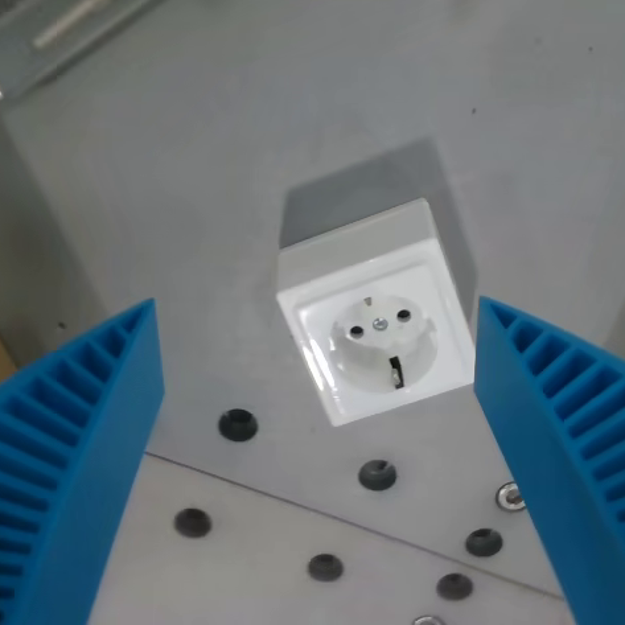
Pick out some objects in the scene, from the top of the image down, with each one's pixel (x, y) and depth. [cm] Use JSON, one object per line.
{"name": "white power socket", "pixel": [371, 307], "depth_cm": 29.3}
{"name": "metal screw", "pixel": [509, 498], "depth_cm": 38.2}

